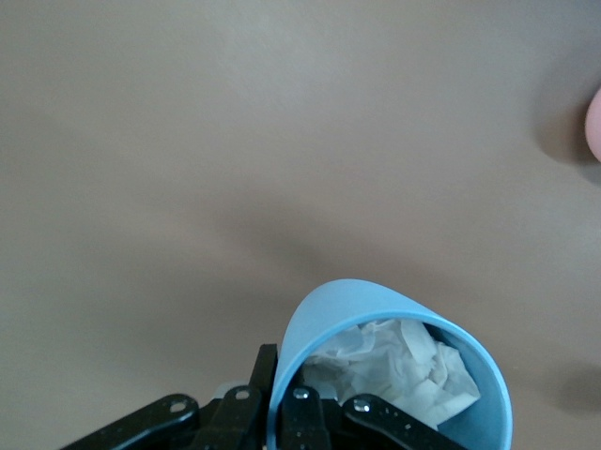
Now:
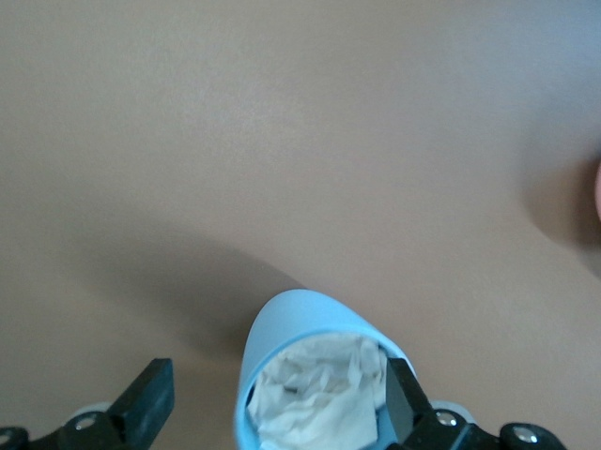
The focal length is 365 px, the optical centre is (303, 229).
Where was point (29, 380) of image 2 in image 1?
[257, 265]
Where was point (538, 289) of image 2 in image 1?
[547, 193]
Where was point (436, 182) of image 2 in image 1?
[474, 133]
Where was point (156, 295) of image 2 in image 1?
[316, 216]
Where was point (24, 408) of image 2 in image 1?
[256, 279]
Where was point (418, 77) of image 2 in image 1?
[460, 68]
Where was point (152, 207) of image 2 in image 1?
[310, 168]
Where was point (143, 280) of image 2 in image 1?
[308, 209]
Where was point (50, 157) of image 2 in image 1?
[256, 148]
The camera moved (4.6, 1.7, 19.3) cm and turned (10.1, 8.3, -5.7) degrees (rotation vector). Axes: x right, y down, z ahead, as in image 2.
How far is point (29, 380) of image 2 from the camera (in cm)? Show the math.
Match in image 1: (257, 265)
Lens distortion: small
Corrected for the turn = (257, 265) rotated by (-10.1, -8.3, 5.7) degrees = (192, 326)
Shift in x = 192 - 29 = 163 px
Pixels from centre = 192 - 303 = -111 px
Depth = (focal length · move right - pixels from centre · move ahead) / shift = (365 · 4.6 - (-111) · 19.3) / 163 = (1679 - (-2142.3)) / 163 = 3821.3 / 163 = 23.4 cm
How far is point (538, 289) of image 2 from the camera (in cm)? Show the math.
Match in image 1: (547, 193)
Lens distortion: small
Corrected for the turn = (547, 193) rotated by (-10.1, -8.3, 5.7) degrees = (477, 278)
Shift in x = 477 - 538 = -61 px
Pixels from centre = 477 - 303 = 174 px
Depth = (focal length · move right - pixels from centre · move ahead) / shift = (365 · 4.6 - 174 · 19.3) / (-61) = (1679 - 3358.2) / (-61) = -1679.2 / (-61) = 27.5 cm
